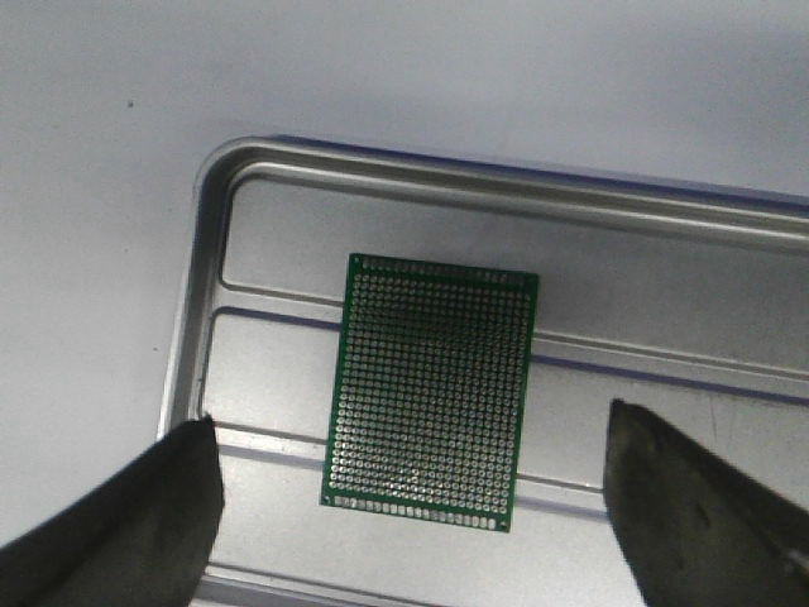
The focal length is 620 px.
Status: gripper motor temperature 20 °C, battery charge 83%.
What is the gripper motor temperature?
20 °C
Is the shallow silver-grey metal tray at pixel (381, 177) beyond where the jaws end up after a 5 centimeters advance along their pointing direction?
Yes
Determine whether the gripper is lined up with the shallow silver-grey metal tray at pixel (381, 177) to a tolerance of 2 centimeters.
No
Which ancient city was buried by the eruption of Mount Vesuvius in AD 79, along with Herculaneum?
Pompeii
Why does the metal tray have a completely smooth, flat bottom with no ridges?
It doesn't; the bottom of the tray has straight ridges running across it.
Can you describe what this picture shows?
A green perforated circuit board lies in a ridged silver metal tray on a pale surface, with two dark, blurry gripper fingers at the lower edges.
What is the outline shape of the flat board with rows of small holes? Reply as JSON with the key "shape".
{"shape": "rectangle"}
